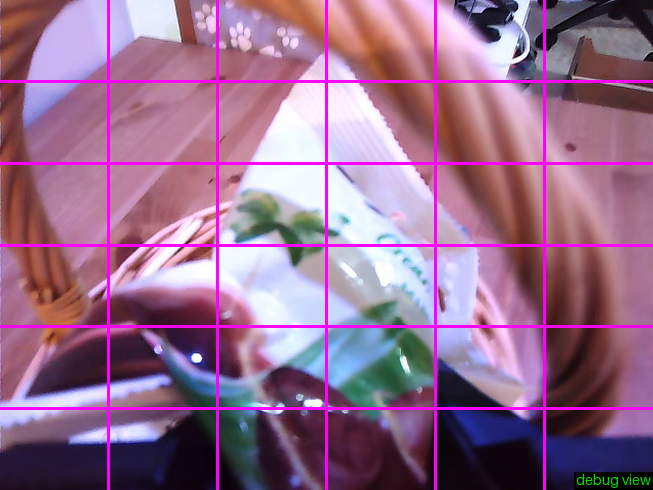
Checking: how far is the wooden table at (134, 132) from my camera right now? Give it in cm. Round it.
47
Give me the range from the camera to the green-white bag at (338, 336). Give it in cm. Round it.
8
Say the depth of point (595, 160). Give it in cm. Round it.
41
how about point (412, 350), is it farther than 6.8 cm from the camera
Yep
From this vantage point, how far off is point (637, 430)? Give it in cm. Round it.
26
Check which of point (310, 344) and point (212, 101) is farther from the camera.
point (212, 101)
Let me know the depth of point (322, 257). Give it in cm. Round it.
9
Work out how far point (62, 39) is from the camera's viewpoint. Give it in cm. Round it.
51
